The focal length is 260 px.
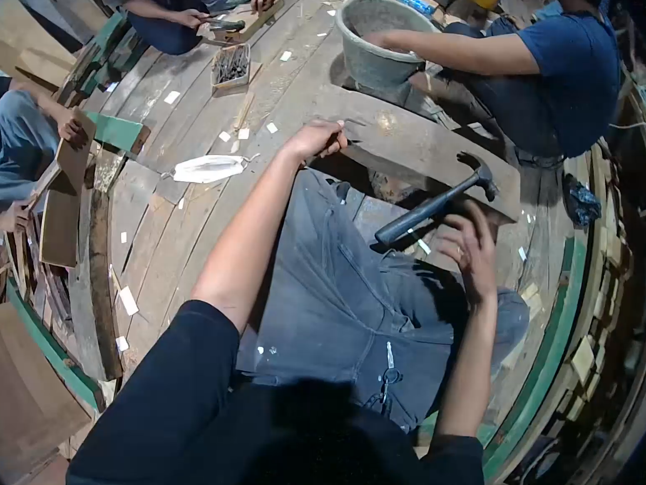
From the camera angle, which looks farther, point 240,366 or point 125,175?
point 125,175

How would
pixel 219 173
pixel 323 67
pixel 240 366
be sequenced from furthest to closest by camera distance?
pixel 323 67 > pixel 219 173 > pixel 240 366

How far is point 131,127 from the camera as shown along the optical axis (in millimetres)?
602

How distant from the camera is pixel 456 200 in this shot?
1.635 ft

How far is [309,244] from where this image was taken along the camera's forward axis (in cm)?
38.0

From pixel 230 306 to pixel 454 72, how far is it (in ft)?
3.339

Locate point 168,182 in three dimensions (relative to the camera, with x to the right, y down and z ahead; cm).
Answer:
(-43.2, -16.7, 60.9)

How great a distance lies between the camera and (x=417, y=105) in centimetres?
67.2

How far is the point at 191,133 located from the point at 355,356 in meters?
0.727

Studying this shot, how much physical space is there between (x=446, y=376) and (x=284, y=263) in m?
0.342

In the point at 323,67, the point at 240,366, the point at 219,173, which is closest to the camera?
the point at 240,366

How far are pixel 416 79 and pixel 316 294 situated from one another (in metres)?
0.742

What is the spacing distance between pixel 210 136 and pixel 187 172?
131mm

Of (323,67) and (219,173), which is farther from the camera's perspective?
(323,67)

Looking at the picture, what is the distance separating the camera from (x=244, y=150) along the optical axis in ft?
2.095

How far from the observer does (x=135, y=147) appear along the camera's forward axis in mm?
605

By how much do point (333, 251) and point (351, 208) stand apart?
231mm

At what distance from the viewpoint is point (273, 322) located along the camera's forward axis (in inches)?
14.67

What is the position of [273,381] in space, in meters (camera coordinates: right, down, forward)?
(-0.074, 0.218, 0.351)

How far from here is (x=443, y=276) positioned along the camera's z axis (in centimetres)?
48.9

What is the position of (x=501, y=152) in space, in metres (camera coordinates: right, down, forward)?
(0.594, -0.287, 0.650)

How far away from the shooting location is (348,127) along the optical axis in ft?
1.634

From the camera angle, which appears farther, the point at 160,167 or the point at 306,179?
the point at 160,167
